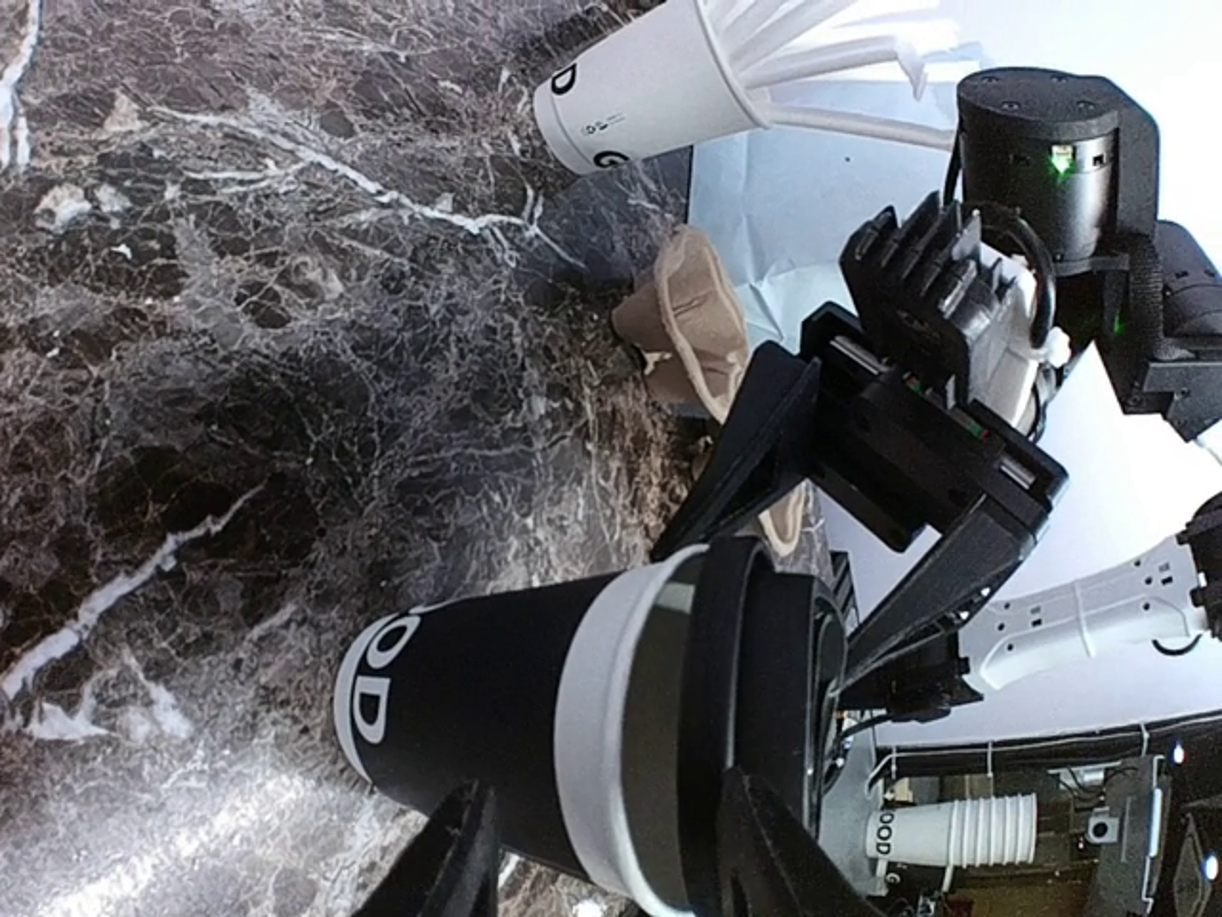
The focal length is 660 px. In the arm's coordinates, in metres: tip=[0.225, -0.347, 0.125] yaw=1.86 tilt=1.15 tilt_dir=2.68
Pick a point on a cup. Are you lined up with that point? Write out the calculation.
Cup: pixel (655, 90)
Going straight down, the gripper lands at: (257, 734)
Error right in the picture: about 0.106 m
Error up in the picture: about 0.280 m
Picture right, in the arm's axes = (cos(yaw), sin(yaw)) = (cos(1.86), sin(1.86)) = (-0.285, 0.958)
Picture up, in the arm's axes = (-sin(yaw), cos(yaw)) = (-0.958, -0.285)
Move = error right * picture right + error up * picture up = 0.106 * (-0.285, 0.958) + 0.280 * (-0.958, -0.285) = (-0.298, 0.022) m
Target = tip + move = (0.225, -0.347) + (-0.298, 0.022) = (-0.073, -0.325) m
Length of the move = sqrt((-0.298)^2 + 0.022^2) = 0.299 m
Lined up (within 0.02 m)? 0.299 >= 0.02, so no
